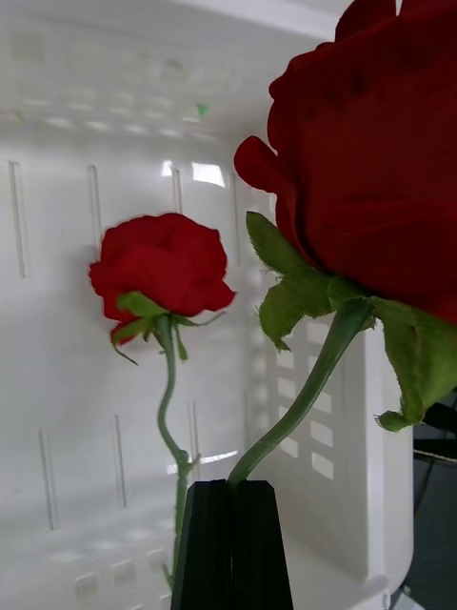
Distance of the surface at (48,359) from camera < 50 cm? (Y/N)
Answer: Y.
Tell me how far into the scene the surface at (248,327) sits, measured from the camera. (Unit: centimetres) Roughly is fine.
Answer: Approx. 31 cm.
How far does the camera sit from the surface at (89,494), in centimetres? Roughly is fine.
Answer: Approx. 27 cm.
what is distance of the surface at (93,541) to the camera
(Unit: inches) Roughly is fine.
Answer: Approx. 11 in.
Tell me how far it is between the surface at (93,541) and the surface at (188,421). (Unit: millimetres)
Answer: Approx. 109 mm.
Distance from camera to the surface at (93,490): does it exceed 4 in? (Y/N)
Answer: Y.
